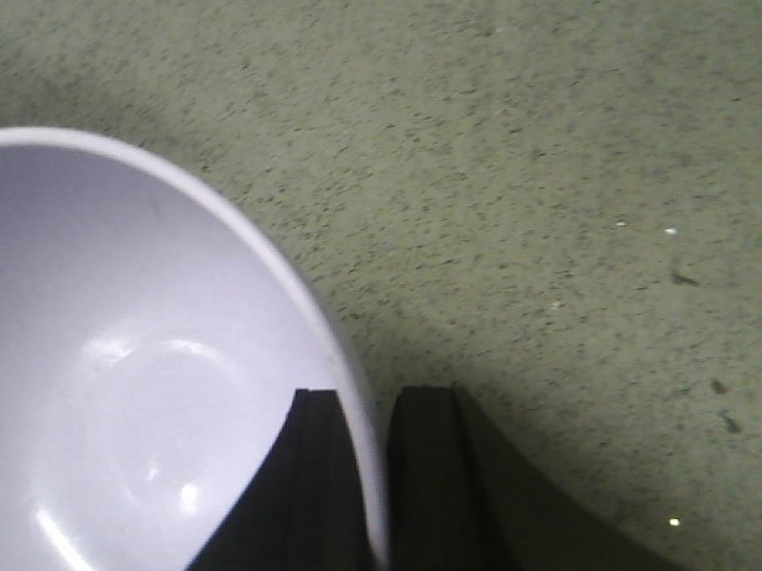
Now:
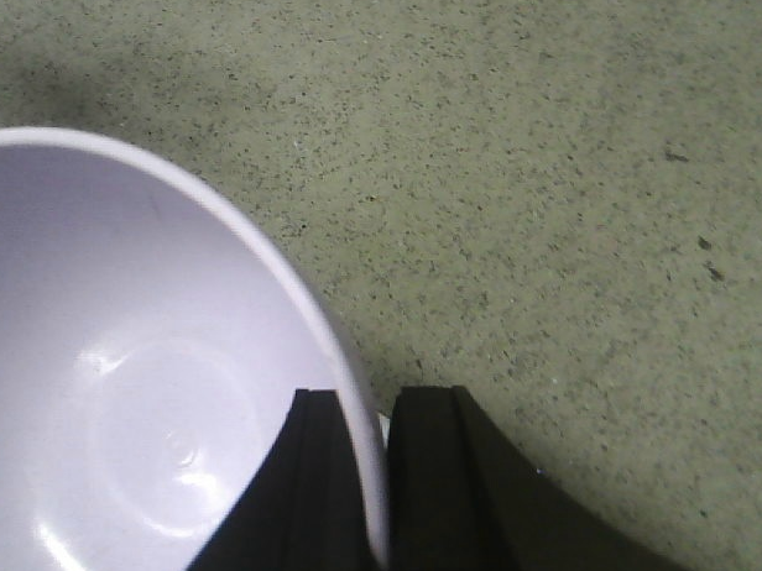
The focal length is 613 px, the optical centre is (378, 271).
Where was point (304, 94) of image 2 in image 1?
[285, 190]
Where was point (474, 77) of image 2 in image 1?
[467, 175]
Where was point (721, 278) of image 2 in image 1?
[734, 428]
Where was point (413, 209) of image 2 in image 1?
[400, 331]
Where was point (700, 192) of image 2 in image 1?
[712, 322]
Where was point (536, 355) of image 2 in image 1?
hidden
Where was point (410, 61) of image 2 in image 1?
[398, 154]
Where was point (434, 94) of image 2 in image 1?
[424, 194]
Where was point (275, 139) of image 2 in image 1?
hidden
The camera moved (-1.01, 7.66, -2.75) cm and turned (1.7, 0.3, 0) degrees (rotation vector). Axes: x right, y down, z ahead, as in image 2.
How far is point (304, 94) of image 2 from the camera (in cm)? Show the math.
Match in image 1: (285, 190)
Lens distortion: small
Without the rotation = (285, 190) rotated by (-1.7, -0.3, 0) degrees = (282, 208)
Parallax in y = 208 - 94 = 114 px
Pixels from centre = 208 - 271 = -63 px
Depth = (focal length · move down - pixels from centre · move ahead) / parallax = (613 · 7.66 - (-63) · (-2.75)) / 114 = (4695.58 - 173.25) / 114 = 4522.33 / 114 = 39.7 cm
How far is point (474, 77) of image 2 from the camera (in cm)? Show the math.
Match in image 1: (467, 175)
Lens distortion: small
Without the rotation = (467, 175) rotated by (-1.7, -0.3, 0) degrees = (463, 194)
Parallax in y = 194 - 77 = 117 px
Pixels from centre = 194 - 271 = -77 px
Depth = (focal length · move down - pixels from centre · move ahead) / parallax = (613 · 7.66 - (-77) · (-2.75)) / 117 = (4695.58 - 211.75) / 117 = 4483.83 / 117 = 38.3 cm
